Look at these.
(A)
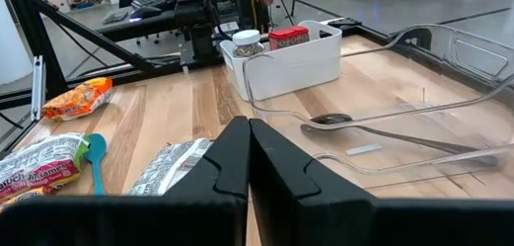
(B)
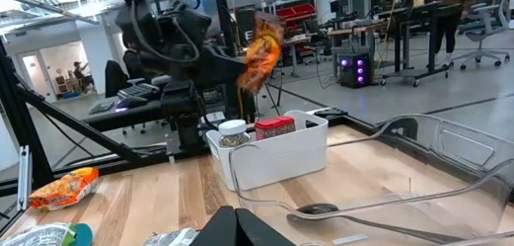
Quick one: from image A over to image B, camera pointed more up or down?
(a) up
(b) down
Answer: (a) up
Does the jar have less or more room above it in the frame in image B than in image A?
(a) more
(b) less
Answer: (a) more
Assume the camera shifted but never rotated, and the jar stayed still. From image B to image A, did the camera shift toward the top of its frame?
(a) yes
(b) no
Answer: (b) no
